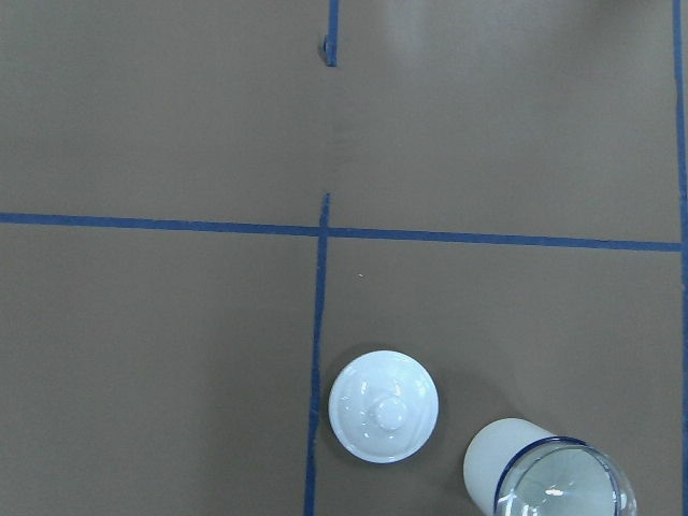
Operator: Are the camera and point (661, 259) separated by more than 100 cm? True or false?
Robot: False.
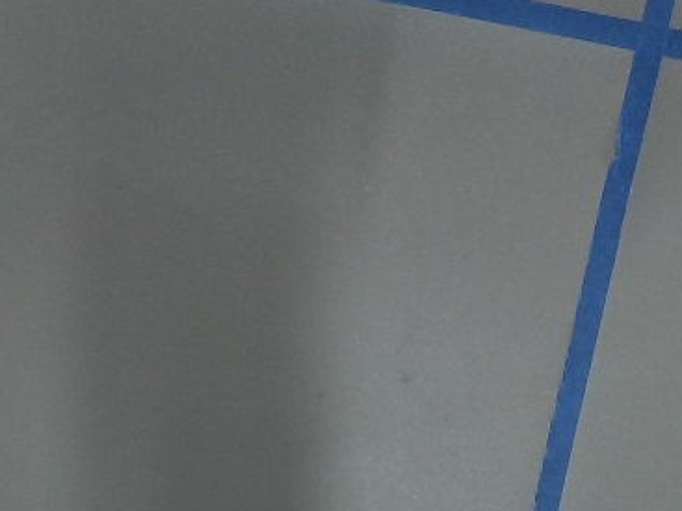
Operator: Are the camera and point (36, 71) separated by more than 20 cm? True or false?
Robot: True.
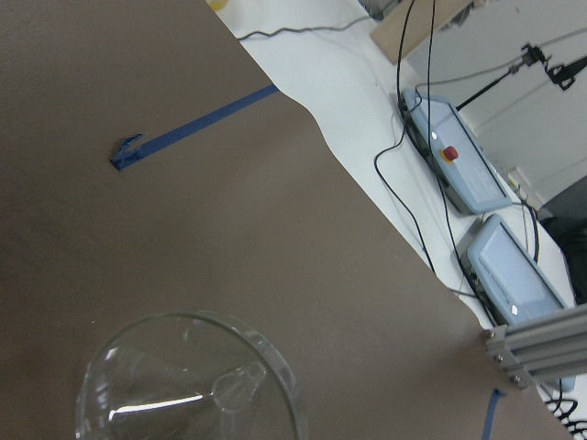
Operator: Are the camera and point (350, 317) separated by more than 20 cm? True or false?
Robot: True.
